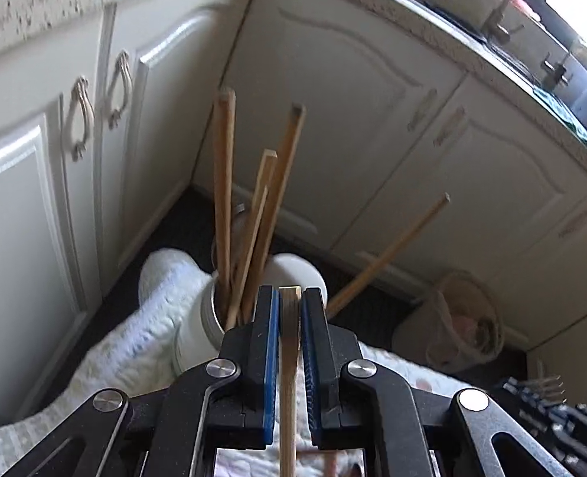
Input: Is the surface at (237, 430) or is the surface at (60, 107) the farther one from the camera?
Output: the surface at (60, 107)
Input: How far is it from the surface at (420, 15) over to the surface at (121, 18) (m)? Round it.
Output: 0.51 m
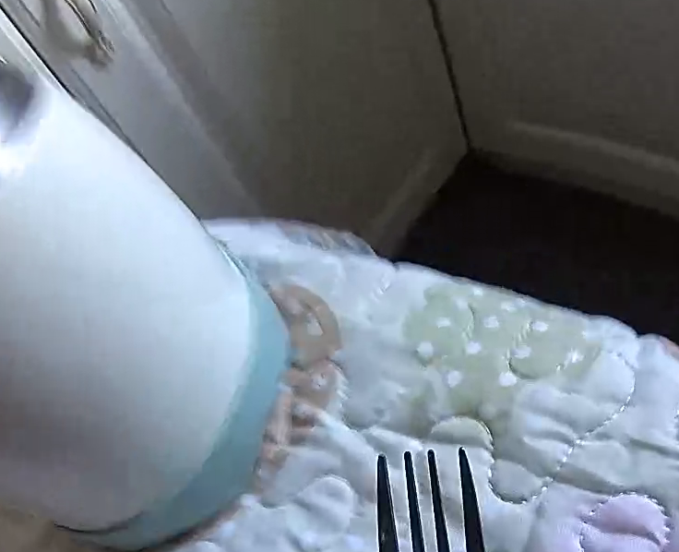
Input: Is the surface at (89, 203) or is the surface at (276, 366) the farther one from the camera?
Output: the surface at (276, 366)
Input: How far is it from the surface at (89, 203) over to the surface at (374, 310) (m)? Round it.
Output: 0.10 m
